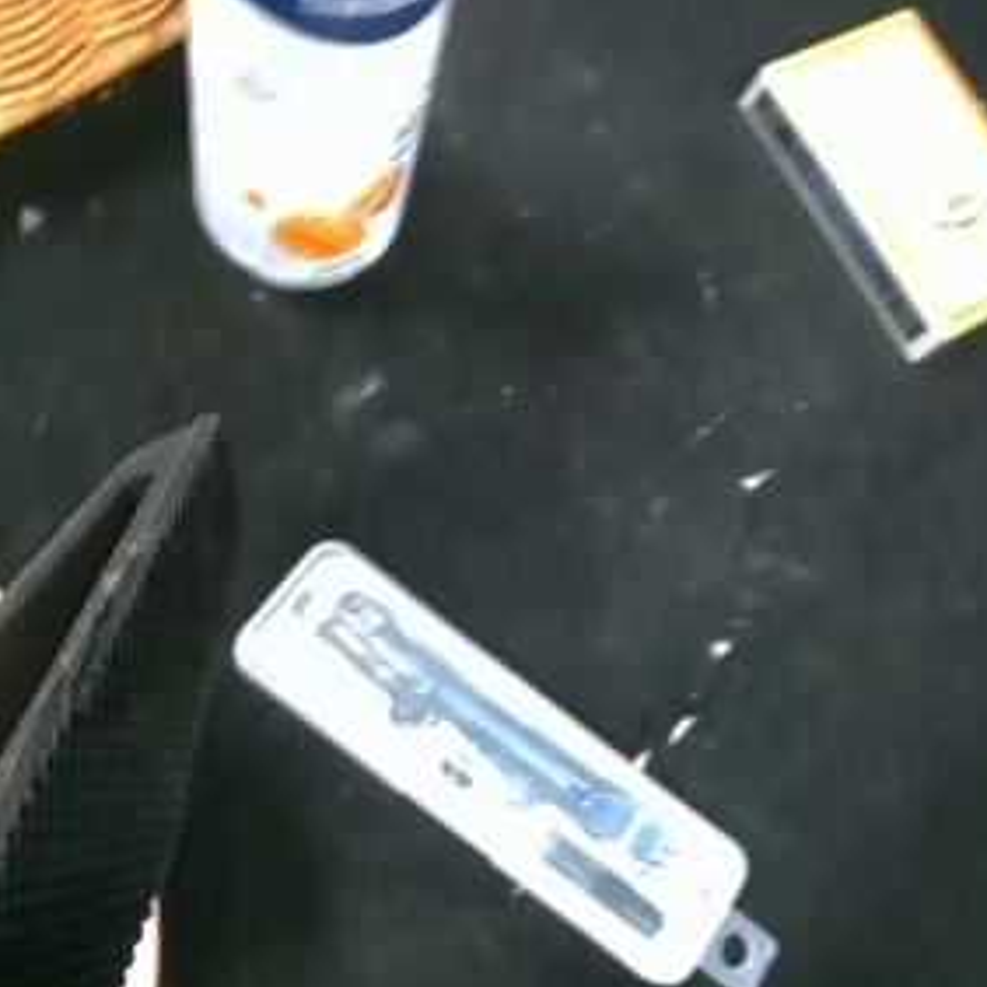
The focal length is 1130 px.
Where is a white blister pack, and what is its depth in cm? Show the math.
Pixel: (355, 656)
Edges: (274, 593), (765, 970)
Apparent span = sqrt((765 - 274)^2 + (970 - 593)^2) = 619 px
Actual span: about 14.5 cm
Depth = focal length * actual span / apparent span = 1130 * 14.5 / 619 = 26.5 cm
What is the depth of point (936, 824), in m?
0.29
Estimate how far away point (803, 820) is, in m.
0.28
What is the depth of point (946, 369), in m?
0.34
